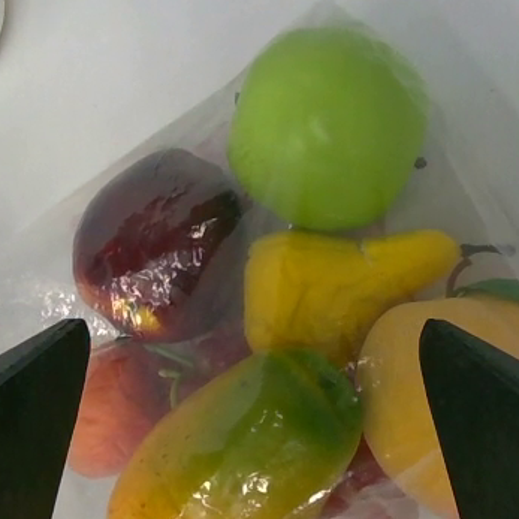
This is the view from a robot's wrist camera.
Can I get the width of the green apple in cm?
~7.0 centimeters
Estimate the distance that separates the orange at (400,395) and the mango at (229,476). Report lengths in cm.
~5.8 centimeters
